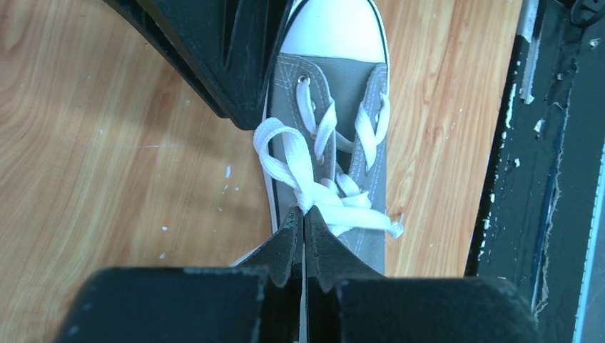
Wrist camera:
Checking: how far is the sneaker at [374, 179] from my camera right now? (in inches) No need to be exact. Around 7 in.
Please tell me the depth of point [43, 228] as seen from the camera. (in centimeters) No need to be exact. The depth is 19 cm.
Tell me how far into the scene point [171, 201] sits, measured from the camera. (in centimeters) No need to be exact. Depth: 21 cm.
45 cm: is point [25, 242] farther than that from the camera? No
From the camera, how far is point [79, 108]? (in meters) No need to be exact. 0.19 m, roughly.
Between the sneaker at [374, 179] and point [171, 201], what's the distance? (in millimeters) The distance is about 134 mm.
